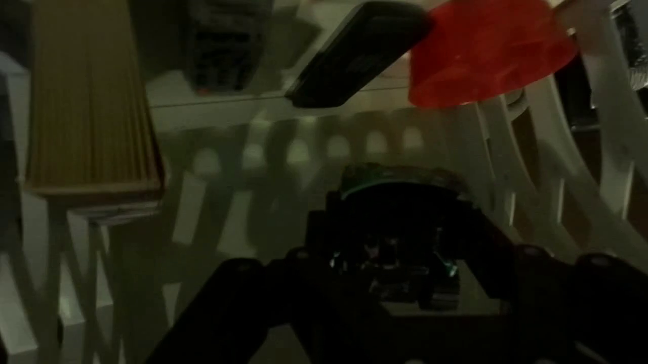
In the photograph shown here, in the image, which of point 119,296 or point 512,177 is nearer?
point 119,296

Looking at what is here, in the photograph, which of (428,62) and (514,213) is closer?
(428,62)

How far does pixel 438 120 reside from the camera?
42.4 cm

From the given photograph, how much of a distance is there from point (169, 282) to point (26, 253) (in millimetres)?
153

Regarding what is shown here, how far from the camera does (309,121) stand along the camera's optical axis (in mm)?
386

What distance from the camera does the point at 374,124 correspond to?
15.88 inches

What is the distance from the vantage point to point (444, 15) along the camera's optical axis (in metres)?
0.254

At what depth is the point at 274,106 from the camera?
0.371 metres

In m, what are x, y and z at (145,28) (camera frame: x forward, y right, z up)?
(0.224, -0.109, 0.094)

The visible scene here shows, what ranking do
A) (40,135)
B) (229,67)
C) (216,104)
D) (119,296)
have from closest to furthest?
(40,135)
(229,67)
(119,296)
(216,104)

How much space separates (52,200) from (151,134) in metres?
0.049

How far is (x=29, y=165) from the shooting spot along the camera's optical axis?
0.142m

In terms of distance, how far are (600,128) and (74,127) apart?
1.084ft

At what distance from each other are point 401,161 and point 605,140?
18.1cm

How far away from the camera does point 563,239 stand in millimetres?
318

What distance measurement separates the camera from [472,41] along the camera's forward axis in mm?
240

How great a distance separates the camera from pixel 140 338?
319mm

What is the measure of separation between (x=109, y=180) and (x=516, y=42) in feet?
0.784

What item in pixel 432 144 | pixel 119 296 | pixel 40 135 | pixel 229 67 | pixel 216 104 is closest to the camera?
pixel 40 135

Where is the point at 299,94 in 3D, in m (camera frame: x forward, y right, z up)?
(0.337, -0.024, 0.082)

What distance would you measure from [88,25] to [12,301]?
0.129 metres

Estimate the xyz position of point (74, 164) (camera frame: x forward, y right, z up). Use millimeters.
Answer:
(148, -100, 8)

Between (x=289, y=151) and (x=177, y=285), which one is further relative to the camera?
(x=289, y=151)
